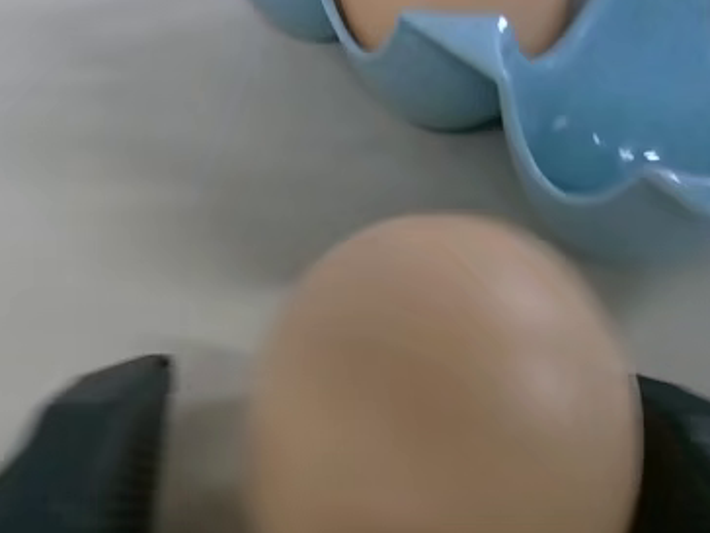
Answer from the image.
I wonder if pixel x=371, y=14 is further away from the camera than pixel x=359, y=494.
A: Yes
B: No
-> A
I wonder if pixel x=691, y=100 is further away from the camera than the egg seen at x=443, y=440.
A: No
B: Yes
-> B
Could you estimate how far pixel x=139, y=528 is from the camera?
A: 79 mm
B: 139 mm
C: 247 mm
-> A
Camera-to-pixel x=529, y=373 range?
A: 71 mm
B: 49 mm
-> A
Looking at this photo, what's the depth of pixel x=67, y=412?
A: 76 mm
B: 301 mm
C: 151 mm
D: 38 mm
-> A
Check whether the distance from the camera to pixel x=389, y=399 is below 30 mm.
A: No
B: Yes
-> A
